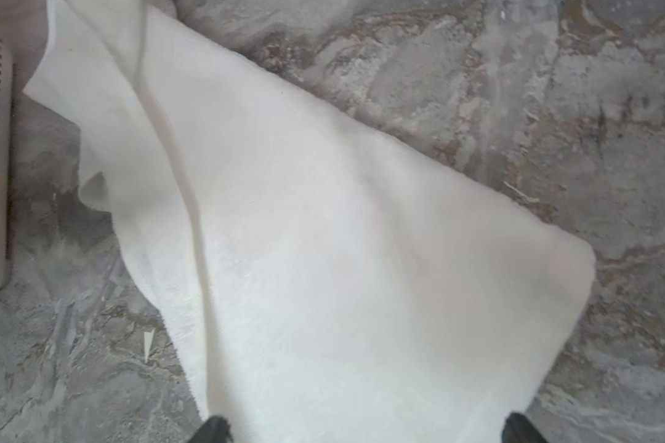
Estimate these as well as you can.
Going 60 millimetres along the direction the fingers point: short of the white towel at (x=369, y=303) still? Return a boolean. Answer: True
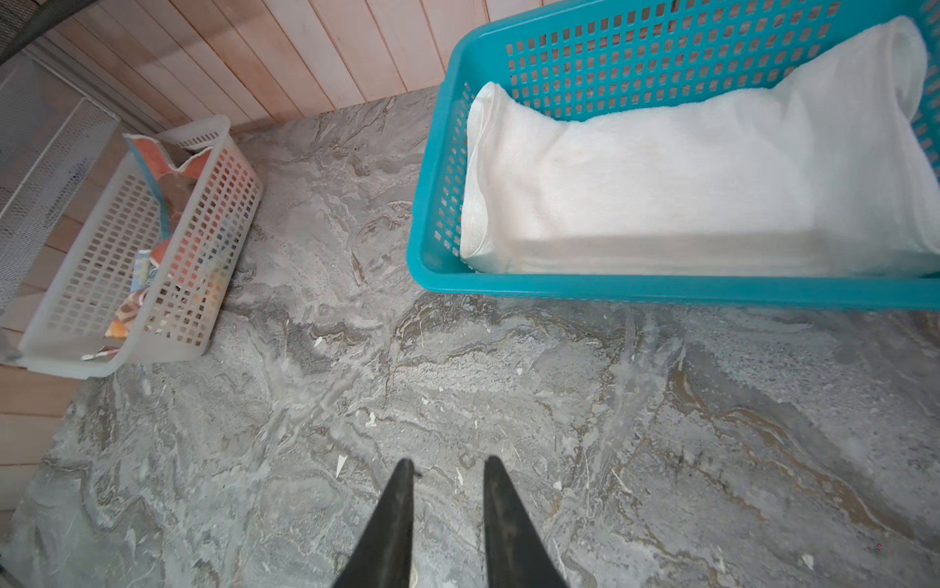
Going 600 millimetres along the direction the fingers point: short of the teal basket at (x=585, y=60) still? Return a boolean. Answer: False
